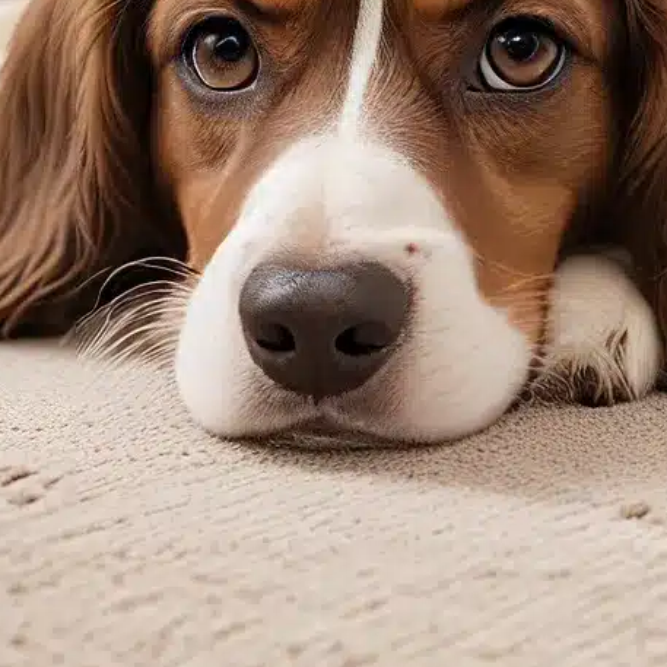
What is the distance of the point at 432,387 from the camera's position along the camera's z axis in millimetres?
1208

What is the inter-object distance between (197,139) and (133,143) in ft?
0.50

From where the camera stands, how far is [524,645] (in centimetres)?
86

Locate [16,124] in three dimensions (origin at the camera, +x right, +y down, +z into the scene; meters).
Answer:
(-0.30, -0.20, 1.70)

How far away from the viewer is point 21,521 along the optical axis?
1.05m

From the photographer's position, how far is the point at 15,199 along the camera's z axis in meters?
1.71

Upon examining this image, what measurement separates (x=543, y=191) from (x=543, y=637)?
0.59 metres

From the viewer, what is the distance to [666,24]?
147 cm

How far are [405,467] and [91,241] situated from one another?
21.7 inches

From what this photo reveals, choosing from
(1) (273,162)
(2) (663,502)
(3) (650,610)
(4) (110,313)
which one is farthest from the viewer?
(4) (110,313)

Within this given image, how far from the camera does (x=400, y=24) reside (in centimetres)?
136

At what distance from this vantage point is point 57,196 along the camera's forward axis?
1651 mm

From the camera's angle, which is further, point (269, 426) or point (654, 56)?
point (654, 56)

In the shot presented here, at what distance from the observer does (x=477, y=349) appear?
1.24m

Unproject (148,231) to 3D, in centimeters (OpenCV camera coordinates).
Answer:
(-17, -9, 165)

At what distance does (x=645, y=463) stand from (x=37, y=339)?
680 millimetres

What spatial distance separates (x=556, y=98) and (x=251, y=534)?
1.72ft

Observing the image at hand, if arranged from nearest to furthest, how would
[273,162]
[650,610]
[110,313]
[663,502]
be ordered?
[650,610] → [663,502] → [273,162] → [110,313]

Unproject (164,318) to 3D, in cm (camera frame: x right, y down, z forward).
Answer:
(-14, -1, 152)

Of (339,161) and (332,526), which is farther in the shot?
(339,161)

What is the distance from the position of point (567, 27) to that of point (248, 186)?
0.29 metres

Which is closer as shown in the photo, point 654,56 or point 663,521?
point 663,521

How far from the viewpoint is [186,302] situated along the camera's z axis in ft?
4.75
